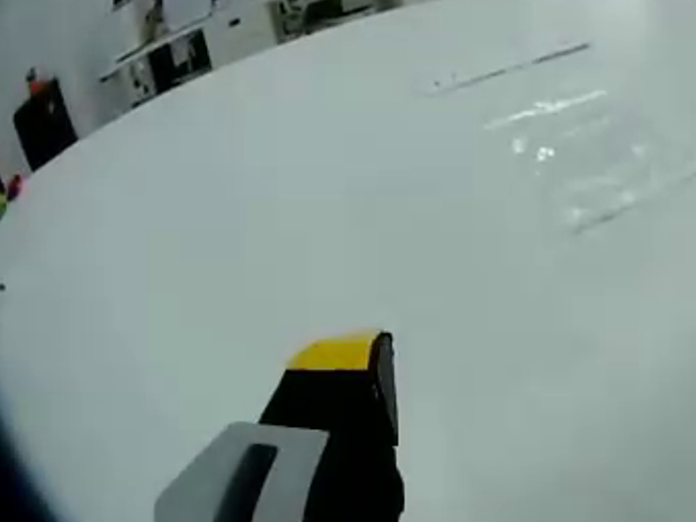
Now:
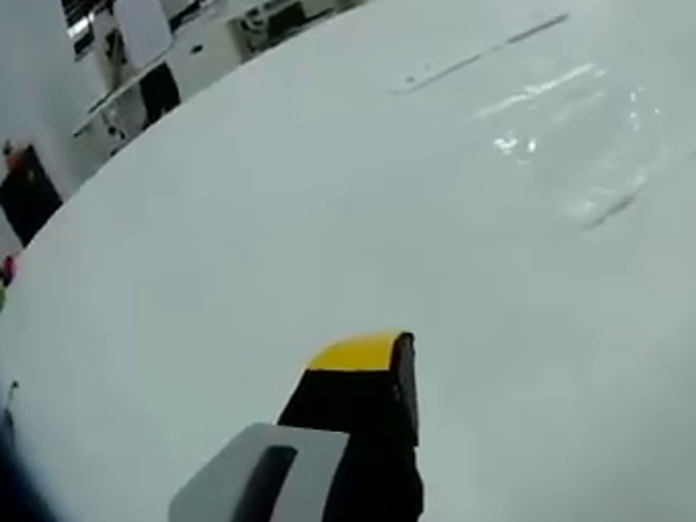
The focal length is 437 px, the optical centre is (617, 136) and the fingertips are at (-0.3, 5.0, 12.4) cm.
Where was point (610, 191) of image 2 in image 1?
[608, 206]
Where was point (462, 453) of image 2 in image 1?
[447, 442]
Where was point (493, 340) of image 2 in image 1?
[479, 326]
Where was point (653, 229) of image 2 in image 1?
[647, 246]
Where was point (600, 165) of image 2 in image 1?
[602, 182]
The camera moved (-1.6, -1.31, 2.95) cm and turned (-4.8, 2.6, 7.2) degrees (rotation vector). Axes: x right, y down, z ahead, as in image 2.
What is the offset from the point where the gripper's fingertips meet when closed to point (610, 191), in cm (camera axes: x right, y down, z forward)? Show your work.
Match in image 1: (608, 206)
Lens distortion: small
Without the rotation = (608, 206) rotated by (4.8, -2.6, -7.2) degrees = (595, 171)
Shift in y = 171 - 191 = -20 px
Pixels from centre = 171 - 136 = 35 px
Depth = (focal length * move down - pixels from centre * move ahead) / shift = (437 * (-1.31) - 35 * 2.95) / (-20) = (-572.47 - 103.25) / (-20) = -675.72 / (-20) = 33.8 cm
Right of the camera = (x - centre x) * depth / focal length = (610 - 617) * 33.8 / 437 = -0.5 cm
Down from the camera = (y - centre y) * depth / focal length = (191 - 136) * 33.8 / 437 = 4.3 cm
Offset = (right, down, depth) - fingertips = (-0.5, 4.3, 33.8) - (-0.3, 5.0, 12.4) = (-0.2, -0.7, 21.4) cm
Would closing now pinch that exact spot? no
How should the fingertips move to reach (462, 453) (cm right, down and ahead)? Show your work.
Match in image 1: (447, 442)
Lens distortion: too large to triangulate
Estimated depth ≈ 17.8 cm
Right of the camera ≈ -8.3 cm
Down from the camera ≈ 17.1 cm
Offset = (right, down, depth) - fingertips = (-8.3, 17.1, 17.8) - (-0.3, 5.0, 12.4) = (-8.0, 12.1, 5.4) cm
Would closing now pinch that exact spot? no
